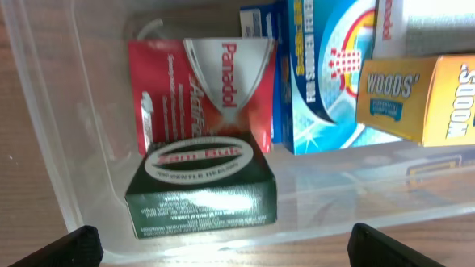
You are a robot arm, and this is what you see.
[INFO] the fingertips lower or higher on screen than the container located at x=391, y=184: lower
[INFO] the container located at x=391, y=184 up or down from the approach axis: down
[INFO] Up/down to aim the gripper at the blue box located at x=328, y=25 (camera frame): up
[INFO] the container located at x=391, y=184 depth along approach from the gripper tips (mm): 113
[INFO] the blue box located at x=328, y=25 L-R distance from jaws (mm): 68 right
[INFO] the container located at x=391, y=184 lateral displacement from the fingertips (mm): 146 right
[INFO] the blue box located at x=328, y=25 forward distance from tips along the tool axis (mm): 107
